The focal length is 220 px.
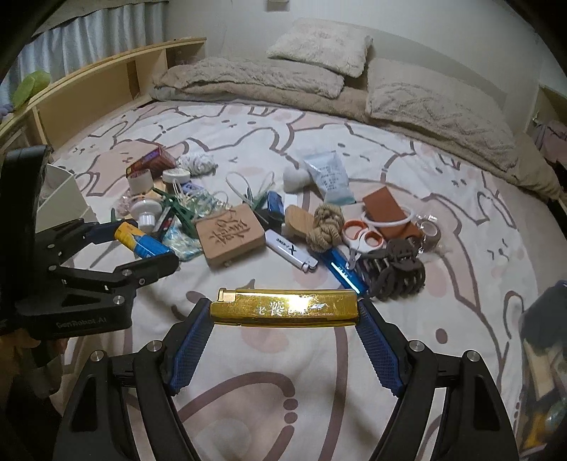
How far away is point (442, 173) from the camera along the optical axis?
429mm

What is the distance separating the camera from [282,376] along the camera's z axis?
17.3 cm

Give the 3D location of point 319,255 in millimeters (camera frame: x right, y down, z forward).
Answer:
(41, 13, 264)

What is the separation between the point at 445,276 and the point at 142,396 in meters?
0.338

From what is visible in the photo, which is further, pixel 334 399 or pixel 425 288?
pixel 425 288

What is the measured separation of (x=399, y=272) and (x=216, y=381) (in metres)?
0.216

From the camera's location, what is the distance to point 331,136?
0.488 m

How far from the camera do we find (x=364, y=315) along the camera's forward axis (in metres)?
0.100

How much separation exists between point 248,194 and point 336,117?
52.2 centimetres

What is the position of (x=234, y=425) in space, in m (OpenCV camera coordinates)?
(-0.044, 0.156, 0.139)

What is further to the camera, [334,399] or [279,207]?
[279,207]

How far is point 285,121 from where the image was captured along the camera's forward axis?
532 millimetres

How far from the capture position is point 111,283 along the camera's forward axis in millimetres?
101

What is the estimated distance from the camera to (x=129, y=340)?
174 mm

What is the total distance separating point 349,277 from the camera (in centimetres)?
24.1

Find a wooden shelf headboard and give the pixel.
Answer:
[106, 89]

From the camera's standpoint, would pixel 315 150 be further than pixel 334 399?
Yes

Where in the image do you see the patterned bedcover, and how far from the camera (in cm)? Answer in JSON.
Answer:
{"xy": [284, 372], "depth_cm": 17.6}

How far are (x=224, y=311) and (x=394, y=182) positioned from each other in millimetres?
405

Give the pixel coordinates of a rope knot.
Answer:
[326, 223]

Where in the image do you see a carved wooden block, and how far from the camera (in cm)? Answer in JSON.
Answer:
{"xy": [230, 236], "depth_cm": 25.0}

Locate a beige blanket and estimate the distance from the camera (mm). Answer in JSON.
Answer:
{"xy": [425, 103], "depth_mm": 508}

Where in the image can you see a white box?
(60, 199)
